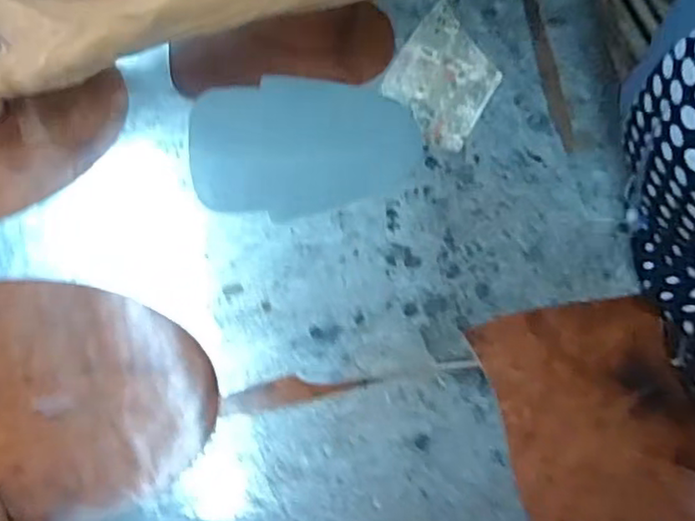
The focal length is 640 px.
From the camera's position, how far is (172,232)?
1.430 ft

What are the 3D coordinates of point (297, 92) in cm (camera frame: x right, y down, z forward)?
(-3.9, -12.6, 47.0)

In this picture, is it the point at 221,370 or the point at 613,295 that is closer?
the point at 221,370

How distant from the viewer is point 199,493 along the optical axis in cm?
40.8

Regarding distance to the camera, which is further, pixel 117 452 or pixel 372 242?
pixel 372 242

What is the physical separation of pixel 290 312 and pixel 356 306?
1.81 inches

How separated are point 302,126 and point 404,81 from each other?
0.082 metres

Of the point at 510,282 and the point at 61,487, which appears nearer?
the point at 61,487

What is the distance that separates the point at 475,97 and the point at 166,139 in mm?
229

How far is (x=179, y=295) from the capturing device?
1.411 ft

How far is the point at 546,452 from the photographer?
1.527 ft

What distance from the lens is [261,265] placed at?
1.463 ft

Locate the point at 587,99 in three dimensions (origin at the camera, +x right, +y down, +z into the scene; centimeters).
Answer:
(16.9, -11.9, 50.0)

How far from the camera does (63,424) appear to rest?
401 millimetres

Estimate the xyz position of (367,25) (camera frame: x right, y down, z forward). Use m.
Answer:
(0.013, -0.177, 0.481)

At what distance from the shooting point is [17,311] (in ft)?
1.332

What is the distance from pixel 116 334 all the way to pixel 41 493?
4.32 inches

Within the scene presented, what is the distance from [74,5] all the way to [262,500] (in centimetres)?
33.3

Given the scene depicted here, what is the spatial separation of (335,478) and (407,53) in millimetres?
305

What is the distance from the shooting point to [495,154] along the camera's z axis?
48.6 centimetres

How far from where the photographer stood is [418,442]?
44.7 cm
